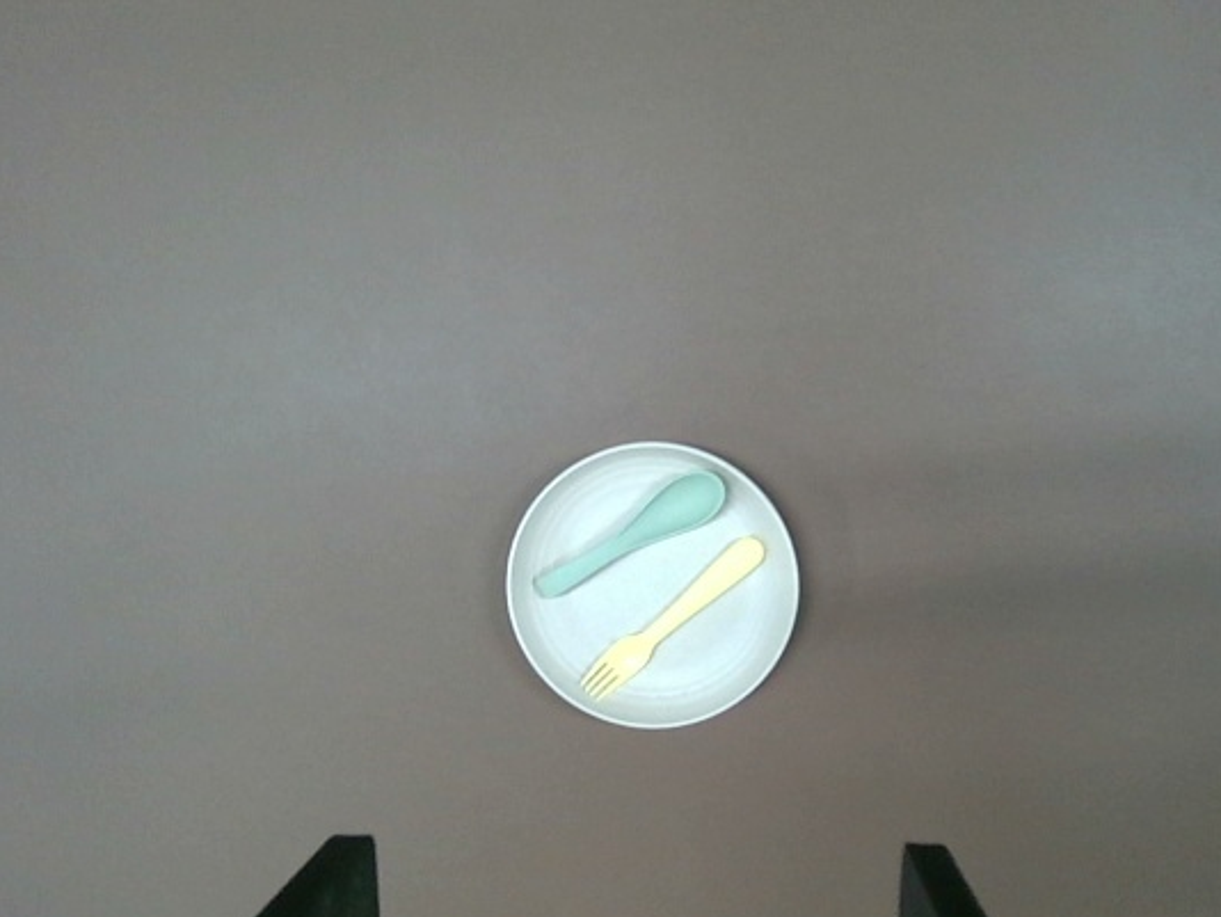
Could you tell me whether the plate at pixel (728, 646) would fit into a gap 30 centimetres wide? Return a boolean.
true
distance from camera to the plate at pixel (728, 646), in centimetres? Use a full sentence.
Relative to the camera, the plate at pixel (728, 646) sits at a depth of 62.7 centimetres.
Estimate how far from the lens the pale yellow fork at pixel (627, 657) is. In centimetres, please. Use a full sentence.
In this image, the depth of the pale yellow fork at pixel (627, 657) is roughly 62.9 centimetres.
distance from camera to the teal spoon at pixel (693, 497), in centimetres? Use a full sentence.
The z-distance from the camera to the teal spoon at pixel (693, 497) is 59.9 centimetres.
